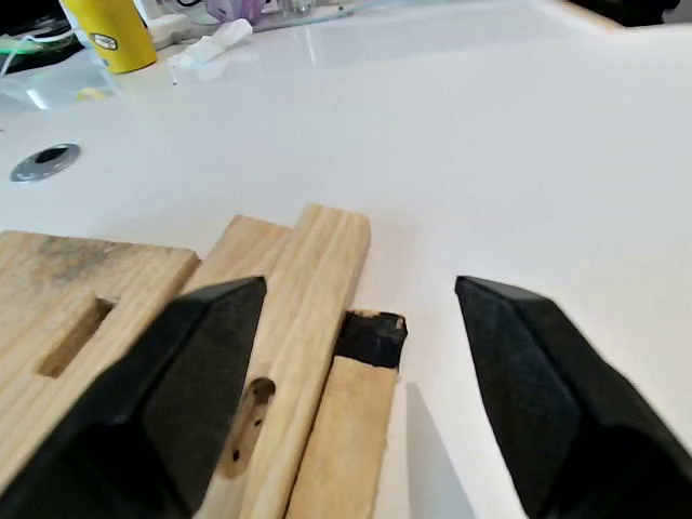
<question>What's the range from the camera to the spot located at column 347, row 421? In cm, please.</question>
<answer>~11.8 centimetres</answer>
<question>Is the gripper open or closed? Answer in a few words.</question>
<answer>It is open.</answer>
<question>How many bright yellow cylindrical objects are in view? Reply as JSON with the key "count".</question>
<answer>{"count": 1}</answer>
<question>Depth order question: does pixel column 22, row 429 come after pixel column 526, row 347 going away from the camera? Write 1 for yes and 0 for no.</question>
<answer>1</answer>
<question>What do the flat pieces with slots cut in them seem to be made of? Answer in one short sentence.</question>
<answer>They seem to be made of light-coloured wood.</answer>
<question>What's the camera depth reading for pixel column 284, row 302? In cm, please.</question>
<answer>~14.7 centimetres</answer>
